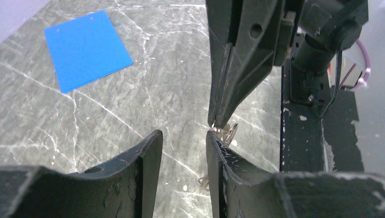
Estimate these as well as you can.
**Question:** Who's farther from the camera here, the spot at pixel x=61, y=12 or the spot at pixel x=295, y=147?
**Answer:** The spot at pixel x=61, y=12.

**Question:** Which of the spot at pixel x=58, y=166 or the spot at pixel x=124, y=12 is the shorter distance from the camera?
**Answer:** The spot at pixel x=58, y=166.

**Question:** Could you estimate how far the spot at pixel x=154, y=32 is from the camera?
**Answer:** About 49.8 cm.

